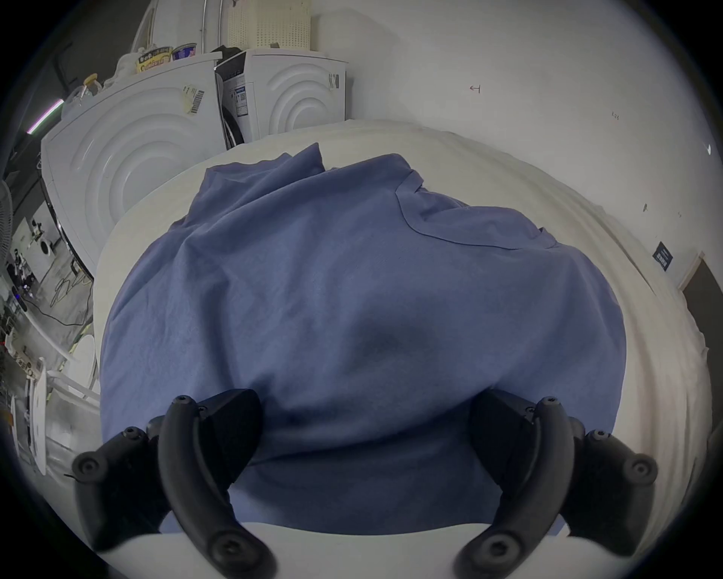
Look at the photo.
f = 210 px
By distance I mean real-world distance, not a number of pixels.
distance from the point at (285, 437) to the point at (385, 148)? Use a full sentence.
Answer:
distance from the point at (285, 437) to the point at (385, 148) is roughly 0.440 m
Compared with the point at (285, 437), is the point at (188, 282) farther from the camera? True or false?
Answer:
true
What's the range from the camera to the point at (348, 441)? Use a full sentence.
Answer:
The point at (348, 441) sits 0.103 m from the camera.
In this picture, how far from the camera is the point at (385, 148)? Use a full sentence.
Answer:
The point at (385, 148) sits 0.348 m from the camera.
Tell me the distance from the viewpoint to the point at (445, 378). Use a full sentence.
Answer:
The camera is separated from the point at (445, 378) by 0.120 m.
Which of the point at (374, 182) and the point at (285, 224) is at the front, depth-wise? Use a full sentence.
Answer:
Measured from the camera, the closer of the point at (374, 182) and the point at (285, 224) is the point at (285, 224).
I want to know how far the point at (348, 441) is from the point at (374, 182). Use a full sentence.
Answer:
The vector from the point at (348, 441) to the point at (374, 182) has a length of 0.284 m.
